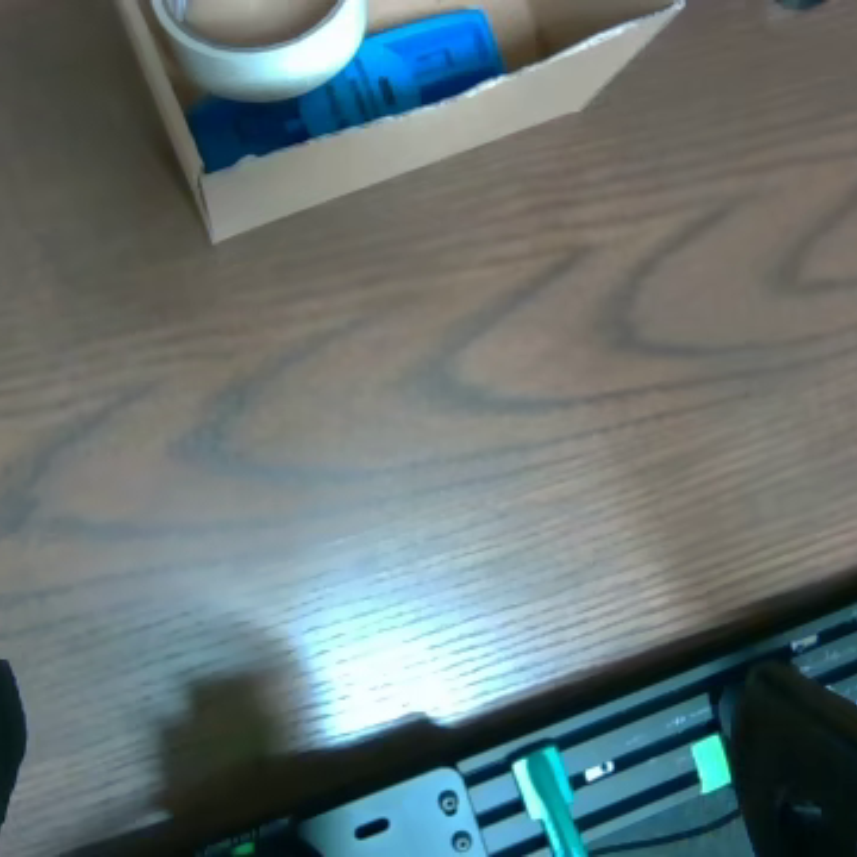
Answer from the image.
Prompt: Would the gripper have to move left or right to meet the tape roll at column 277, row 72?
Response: left

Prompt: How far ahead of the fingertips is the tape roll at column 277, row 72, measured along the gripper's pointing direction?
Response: 27.2 cm

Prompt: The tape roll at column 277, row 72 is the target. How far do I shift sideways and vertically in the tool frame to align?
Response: left: 3.7 cm, up: 6.5 cm

